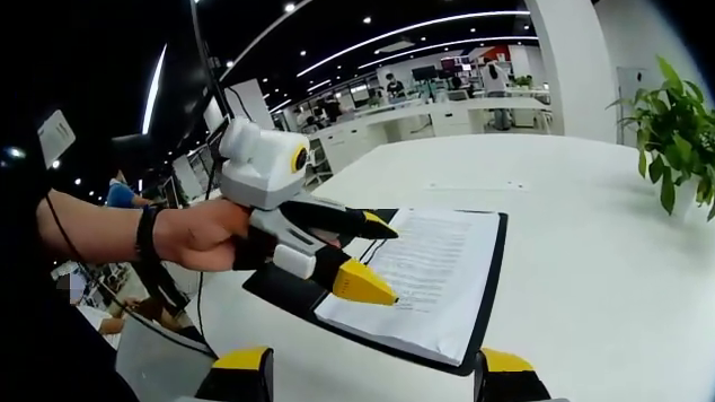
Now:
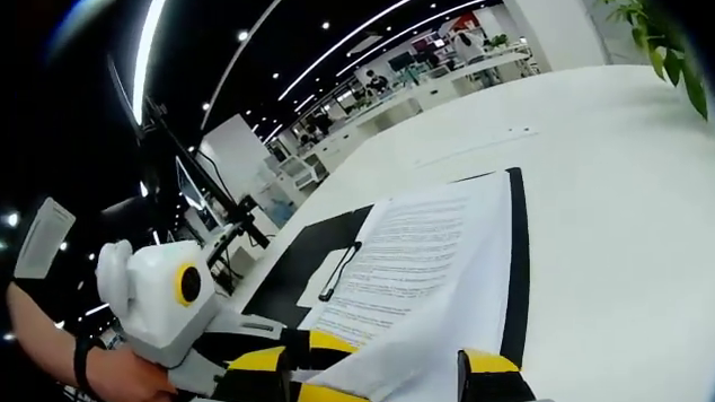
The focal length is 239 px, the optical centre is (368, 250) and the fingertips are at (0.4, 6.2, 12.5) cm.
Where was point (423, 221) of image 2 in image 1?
[436, 233]
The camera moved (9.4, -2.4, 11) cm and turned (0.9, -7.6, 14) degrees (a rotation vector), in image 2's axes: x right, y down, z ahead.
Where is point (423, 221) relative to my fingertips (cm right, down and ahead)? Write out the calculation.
Same point in image 1: (436, 233)
Lens distortion: small
Corrected for the turn = (436, 233) rotated by (-0.9, 7.6, -14) degrees = (465, 215)
Disparity in x = 465 - 423 = 42 px
Pixels from centre = 465 - 368 = 97 px
Depth = (focal length · move right - pixels from centre · move ahead) / disparity = (239 · 9.4 - 97 · 11) / 42 = (2246.6 - 1067) / 42 = 1179.6 / 42 = 28.1 cm
Right of the camera = (x - centre x) · depth / focal length = (423 - 368) · 28.1 / 239 = 6.5 cm
Down from the camera = (y - centre y) · depth / focal length = (221 - 250) · 28.1 / 239 = -3.4 cm
Offset = (right, down, depth) - fingertips = (6.5, -3.4, 28.1) - (0.4, 6.2, 12.5) = (6.1, -9.6, 15.6) cm
If I closed now, would that point be between the fingertips? no
